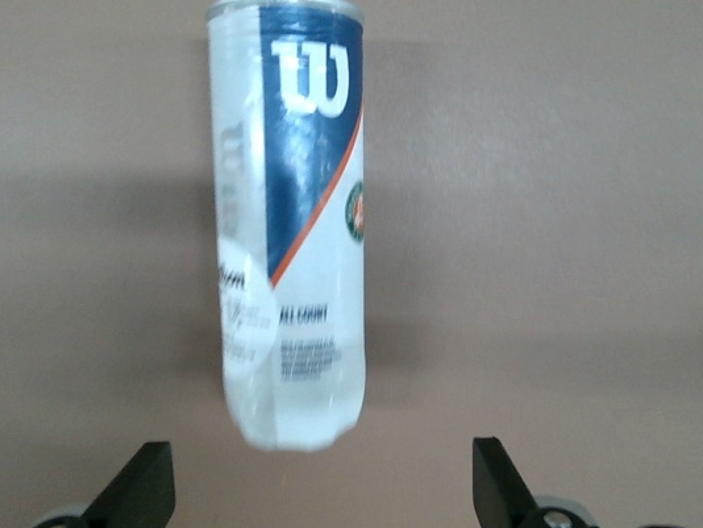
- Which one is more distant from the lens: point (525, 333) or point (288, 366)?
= point (525, 333)
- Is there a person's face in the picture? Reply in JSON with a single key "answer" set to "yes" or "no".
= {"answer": "no"}
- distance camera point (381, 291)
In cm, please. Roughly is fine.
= 30
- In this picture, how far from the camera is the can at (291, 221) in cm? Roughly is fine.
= 22
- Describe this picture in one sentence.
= A clear tube with a blue, white and orange Wilson-style label lies against a plain beige-brown surface, with two black gripper fingers at the bottom edge.
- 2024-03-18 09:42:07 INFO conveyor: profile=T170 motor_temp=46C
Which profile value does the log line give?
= Profile T170
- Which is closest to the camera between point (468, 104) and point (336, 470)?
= point (468, 104)
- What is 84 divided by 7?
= 84 divided by 7 is 12.
